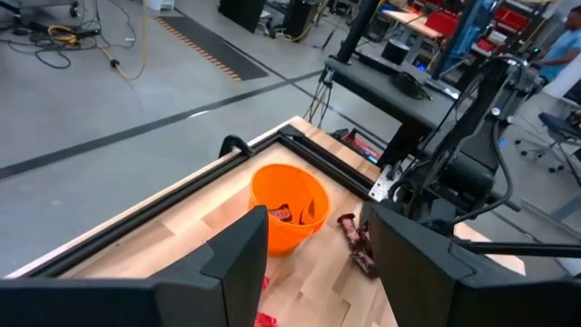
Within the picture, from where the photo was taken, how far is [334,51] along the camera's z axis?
474.4 centimetres

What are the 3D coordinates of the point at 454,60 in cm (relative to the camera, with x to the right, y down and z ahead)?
(52.0, -34.2, 94.1)

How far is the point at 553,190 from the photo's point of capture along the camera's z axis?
3454 millimetres

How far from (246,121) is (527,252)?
82.42 inches

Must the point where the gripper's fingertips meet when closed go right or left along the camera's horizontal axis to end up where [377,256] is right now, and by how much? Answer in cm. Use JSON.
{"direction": "right", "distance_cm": 1.8}

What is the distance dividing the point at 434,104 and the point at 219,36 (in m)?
3.216

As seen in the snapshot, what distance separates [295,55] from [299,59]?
99 millimetres

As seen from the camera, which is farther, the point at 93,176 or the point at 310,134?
the point at 93,176

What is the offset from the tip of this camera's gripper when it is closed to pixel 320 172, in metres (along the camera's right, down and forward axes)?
(0.063, -0.004, 0.670)

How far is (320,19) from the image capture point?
5.170 meters

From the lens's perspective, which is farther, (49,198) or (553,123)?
(553,123)

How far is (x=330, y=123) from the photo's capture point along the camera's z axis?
9.421 feet

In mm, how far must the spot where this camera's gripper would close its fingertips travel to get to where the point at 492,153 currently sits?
419

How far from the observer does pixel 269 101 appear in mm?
2818

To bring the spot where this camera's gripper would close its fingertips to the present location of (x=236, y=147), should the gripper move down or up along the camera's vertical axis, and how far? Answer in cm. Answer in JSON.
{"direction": "up", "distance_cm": 6.4}

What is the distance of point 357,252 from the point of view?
1.952 ft

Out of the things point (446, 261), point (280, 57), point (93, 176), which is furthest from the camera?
point (280, 57)

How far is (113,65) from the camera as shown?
2366 mm

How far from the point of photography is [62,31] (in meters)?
2.439

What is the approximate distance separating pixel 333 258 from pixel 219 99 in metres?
2.221

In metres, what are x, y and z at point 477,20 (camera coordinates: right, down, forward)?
(0.589, -0.467, 0.931)

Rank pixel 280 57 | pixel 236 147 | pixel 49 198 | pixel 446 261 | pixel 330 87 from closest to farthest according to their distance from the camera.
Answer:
1. pixel 446 261
2. pixel 236 147
3. pixel 330 87
4. pixel 49 198
5. pixel 280 57

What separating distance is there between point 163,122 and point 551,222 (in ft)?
12.024

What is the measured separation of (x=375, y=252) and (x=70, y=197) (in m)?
1.720

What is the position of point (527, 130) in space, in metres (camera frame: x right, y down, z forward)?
(3.623, -0.555, 4.487)

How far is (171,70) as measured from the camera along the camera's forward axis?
8.648 ft

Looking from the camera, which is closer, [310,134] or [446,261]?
[446,261]
